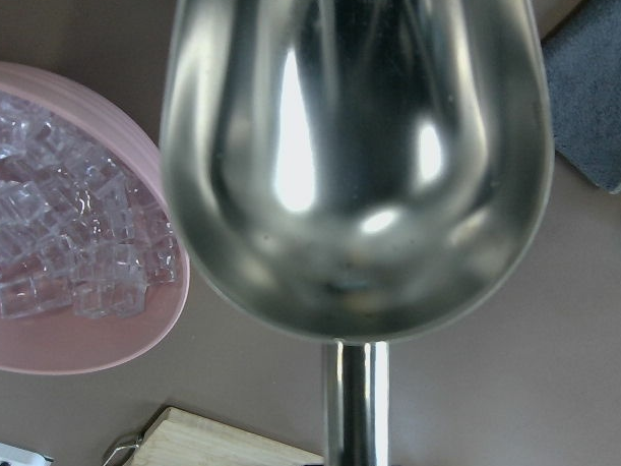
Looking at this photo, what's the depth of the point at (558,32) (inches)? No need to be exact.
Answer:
11 in
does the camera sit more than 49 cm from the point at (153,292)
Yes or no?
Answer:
no
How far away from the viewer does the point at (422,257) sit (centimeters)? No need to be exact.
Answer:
14 cm
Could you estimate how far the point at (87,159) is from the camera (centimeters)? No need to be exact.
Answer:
27 cm
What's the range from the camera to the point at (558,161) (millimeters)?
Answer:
335 mm
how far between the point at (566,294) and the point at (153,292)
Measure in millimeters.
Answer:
345 mm
